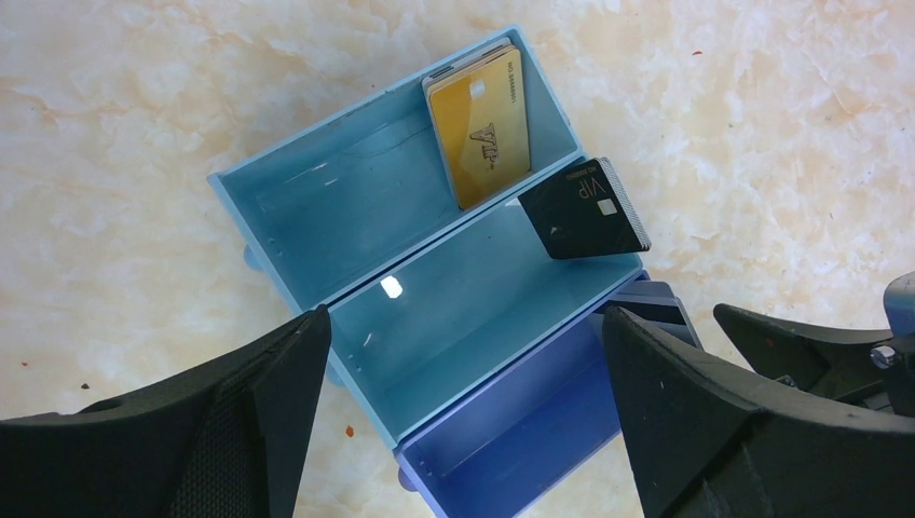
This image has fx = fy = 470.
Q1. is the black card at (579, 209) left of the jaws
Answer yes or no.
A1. no

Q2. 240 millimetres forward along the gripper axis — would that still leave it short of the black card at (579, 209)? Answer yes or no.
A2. no

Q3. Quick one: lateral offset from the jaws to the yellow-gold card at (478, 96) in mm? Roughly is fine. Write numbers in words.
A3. right seven millimetres

